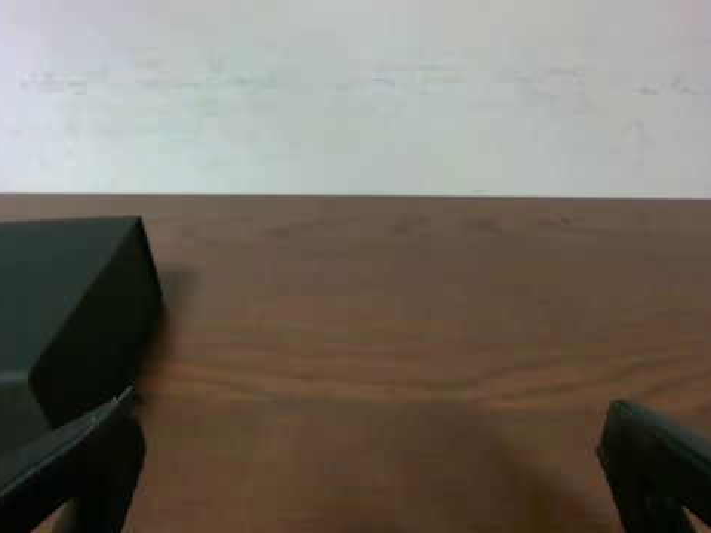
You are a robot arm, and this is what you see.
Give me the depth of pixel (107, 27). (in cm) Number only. 53.9
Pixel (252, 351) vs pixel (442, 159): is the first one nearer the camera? Yes
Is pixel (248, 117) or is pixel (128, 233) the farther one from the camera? pixel (248, 117)
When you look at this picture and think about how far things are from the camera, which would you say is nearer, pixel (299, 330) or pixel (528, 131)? pixel (299, 330)
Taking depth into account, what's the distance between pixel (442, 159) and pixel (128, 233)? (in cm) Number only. 36.8
